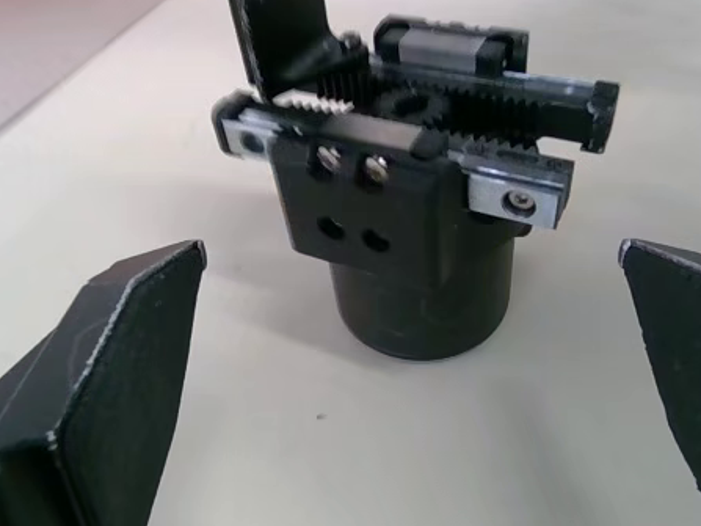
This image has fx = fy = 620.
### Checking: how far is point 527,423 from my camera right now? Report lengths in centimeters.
Point 527,423 has a depth from the camera of 14.1 cm.

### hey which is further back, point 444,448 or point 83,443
From the camera's viewpoint, the farther of point 444,448 and point 83,443 is point 444,448.

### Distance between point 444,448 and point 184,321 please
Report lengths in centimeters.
The 3D distance between point 444,448 and point 184,321 comes to 7.3 cm.

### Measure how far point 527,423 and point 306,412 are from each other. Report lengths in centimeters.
The segment joining point 527,423 and point 306,412 has a length of 5.1 cm.

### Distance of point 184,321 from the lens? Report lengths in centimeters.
The camera depth at point 184,321 is 9.2 cm.

